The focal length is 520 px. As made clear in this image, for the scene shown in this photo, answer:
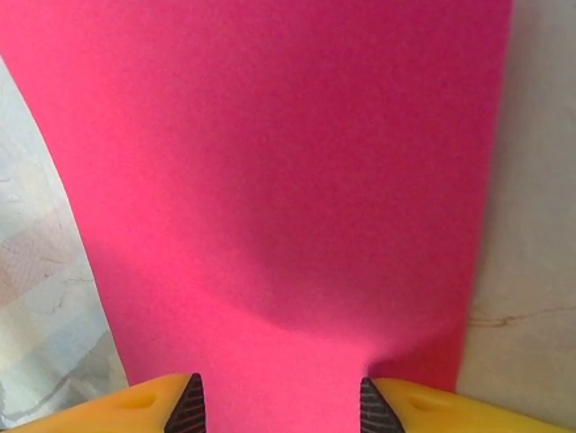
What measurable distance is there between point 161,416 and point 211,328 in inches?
1.56

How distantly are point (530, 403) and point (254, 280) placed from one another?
48mm

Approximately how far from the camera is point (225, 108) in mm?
77

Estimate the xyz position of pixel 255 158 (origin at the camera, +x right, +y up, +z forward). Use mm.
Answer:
(-5, 9, 78)

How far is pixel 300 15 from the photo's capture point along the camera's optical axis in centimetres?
6.2

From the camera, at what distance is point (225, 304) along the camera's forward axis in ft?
0.342

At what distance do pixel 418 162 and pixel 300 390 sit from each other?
6.0cm

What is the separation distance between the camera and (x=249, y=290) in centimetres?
9.7

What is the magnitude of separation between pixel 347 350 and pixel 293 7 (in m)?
0.057

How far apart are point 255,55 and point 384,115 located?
0.020 metres

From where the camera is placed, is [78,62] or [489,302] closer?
[489,302]

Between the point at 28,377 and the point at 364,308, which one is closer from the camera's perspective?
the point at 364,308

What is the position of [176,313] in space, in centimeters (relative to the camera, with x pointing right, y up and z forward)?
(-2.5, -2.2, 11.8)

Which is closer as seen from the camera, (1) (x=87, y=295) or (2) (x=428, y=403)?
(2) (x=428, y=403)

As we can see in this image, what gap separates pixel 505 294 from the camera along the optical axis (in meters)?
0.067

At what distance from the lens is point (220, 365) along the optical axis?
0.389 ft

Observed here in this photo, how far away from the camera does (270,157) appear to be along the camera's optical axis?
7.7cm

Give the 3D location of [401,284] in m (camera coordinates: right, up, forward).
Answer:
(0.016, -0.010, 0.075)

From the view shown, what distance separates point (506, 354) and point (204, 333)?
0.066 meters

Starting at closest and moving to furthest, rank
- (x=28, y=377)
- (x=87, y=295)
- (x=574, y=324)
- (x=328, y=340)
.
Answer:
1. (x=574, y=324)
2. (x=328, y=340)
3. (x=87, y=295)
4. (x=28, y=377)

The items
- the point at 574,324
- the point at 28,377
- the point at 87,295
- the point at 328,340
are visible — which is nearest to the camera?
the point at 574,324

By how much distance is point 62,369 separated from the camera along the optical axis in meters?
0.197

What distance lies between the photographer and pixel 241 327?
0.105m
